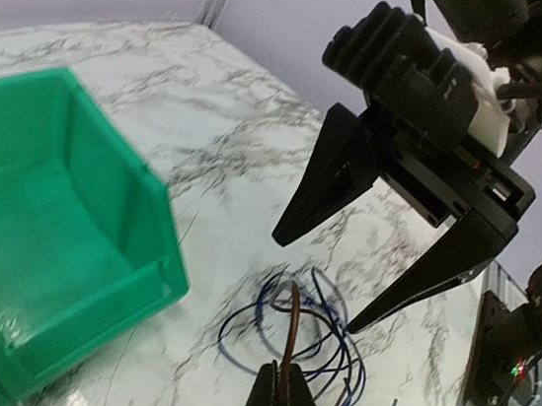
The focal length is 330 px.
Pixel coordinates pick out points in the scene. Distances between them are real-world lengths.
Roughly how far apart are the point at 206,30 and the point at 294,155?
1.273 feet

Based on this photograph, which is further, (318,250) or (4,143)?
(318,250)

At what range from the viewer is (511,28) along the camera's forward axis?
115mm

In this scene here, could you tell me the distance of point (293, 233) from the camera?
18.2 cm

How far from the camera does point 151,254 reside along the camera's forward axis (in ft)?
0.608

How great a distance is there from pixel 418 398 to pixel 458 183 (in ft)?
0.686

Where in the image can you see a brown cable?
(294,321)

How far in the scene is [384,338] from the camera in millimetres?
264

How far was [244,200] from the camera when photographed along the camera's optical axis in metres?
0.308

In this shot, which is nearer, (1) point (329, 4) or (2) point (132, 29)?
(2) point (132, 29)

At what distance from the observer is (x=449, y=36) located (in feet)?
1.375

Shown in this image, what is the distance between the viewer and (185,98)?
0.387 metres

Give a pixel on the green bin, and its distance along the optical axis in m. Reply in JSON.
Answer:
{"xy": [74, 208], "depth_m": 0.217}

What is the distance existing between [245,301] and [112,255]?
0.100 meters

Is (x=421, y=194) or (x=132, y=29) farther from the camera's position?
(x=132, y=29)

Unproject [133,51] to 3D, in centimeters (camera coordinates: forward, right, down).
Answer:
(41.9, -19.8, -21.7)

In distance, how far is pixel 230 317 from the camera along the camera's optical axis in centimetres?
22.0

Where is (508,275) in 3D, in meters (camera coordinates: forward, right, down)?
(0.476, 0.420, 0.128)

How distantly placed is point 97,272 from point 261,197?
0.171m
